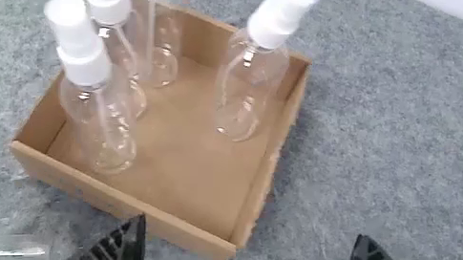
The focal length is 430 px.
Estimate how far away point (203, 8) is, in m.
0.399
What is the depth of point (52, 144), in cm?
32.3
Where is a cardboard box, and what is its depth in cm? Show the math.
Position in the image: (199, 184)
Opposite edges: (118, 217), (208, 17)
Size in the image = √((208 - 118)² + (217 - 17)²) = 219 px
Real size ≈ 16.1 cm
Depth = focal length · real size / size in the image = 430 · 16.1 / 219 = 31.6 cm
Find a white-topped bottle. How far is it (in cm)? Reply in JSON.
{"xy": [119, 25], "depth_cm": 24.4}
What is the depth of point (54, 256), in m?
0.292
